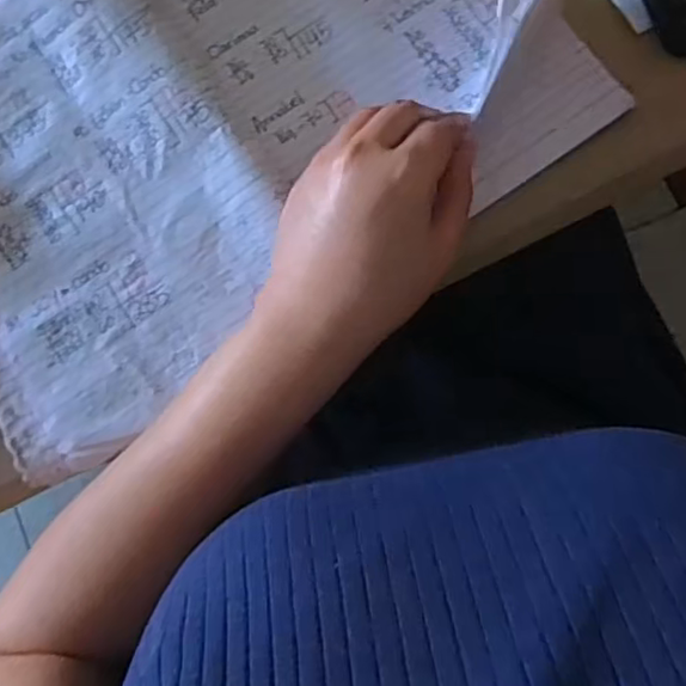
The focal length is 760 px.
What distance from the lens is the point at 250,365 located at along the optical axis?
345mm

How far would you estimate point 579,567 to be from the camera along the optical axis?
0.892 ft

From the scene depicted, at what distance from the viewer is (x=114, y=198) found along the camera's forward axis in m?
0.396

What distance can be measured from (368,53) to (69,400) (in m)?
0.248

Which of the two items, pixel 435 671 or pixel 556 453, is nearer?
pixel 435 671

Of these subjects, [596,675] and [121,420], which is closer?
[596,675]

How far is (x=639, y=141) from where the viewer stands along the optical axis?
40.3 cm

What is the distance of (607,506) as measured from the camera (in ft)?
0.958

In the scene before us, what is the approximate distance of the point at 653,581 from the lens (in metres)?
0.265

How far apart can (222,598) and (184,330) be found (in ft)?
0.497

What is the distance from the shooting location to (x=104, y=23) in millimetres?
386

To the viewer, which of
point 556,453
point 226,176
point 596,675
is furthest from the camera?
point 226,176

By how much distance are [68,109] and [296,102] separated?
0.126 m

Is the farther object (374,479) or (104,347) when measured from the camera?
(104,347)

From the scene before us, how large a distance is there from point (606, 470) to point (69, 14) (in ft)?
1.146

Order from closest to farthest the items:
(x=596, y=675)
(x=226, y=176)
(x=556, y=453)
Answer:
(x=596, y=675)
(x=556, y=453)
(x=226, y=176)

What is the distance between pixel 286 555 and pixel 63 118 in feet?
0.856

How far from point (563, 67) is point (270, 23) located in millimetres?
164

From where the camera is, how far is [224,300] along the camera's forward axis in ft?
1.296

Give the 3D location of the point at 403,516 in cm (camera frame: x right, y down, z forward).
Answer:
(2.2, 6.5, 30.5)

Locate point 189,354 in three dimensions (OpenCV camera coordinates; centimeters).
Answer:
(-8.1, 0.4, 39.5)

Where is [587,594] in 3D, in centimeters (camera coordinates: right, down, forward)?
(7.8, 7.9, 26.2)

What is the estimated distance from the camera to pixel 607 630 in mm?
252
